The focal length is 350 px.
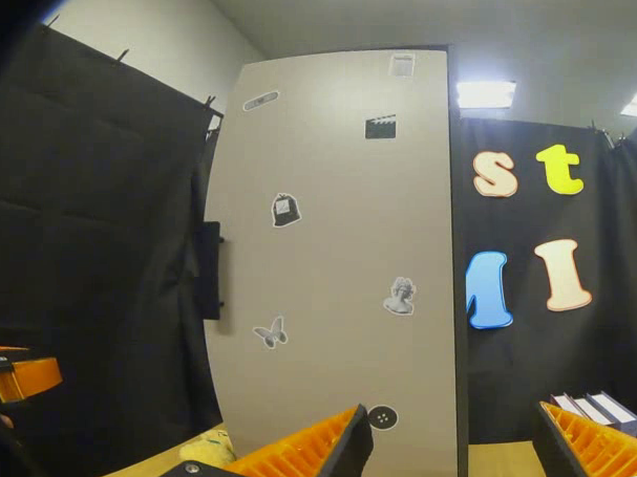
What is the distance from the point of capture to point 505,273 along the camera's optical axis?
987 millimetres

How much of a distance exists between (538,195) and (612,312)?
0.581 metres

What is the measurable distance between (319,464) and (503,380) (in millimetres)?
1029

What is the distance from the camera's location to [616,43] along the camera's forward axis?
1308 mm

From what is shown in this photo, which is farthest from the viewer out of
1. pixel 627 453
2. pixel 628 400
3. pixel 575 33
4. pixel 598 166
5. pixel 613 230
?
pixel 575 33

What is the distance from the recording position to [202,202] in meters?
1.389

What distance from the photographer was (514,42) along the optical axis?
180.3cm

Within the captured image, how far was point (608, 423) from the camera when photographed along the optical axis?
0.934 ft

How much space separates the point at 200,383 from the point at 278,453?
4.253 feet

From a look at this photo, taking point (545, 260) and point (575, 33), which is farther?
point (575, 33)

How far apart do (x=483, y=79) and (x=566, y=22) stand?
98.8 centimetres

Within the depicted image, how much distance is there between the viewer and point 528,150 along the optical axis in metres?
1.132

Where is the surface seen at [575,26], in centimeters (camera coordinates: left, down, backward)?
(-152.9, -178.7, -137.7)

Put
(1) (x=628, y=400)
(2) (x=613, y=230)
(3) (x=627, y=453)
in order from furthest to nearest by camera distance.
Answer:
(2) (x=613, y=230) → (1) (x=628, y=400) → (3) (x=627, y=453)

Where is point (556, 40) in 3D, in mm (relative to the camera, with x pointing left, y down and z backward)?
(-1510, -1746, -1590)

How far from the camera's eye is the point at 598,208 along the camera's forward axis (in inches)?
36.58

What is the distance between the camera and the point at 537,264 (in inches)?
37.35

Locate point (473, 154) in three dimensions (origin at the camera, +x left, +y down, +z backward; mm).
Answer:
(-596, -396, -1195)

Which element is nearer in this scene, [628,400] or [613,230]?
[628,400]

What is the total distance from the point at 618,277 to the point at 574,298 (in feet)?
0.631

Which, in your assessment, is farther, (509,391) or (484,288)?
(484,288)

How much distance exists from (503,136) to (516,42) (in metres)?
1.482

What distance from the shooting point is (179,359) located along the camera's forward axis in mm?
1180
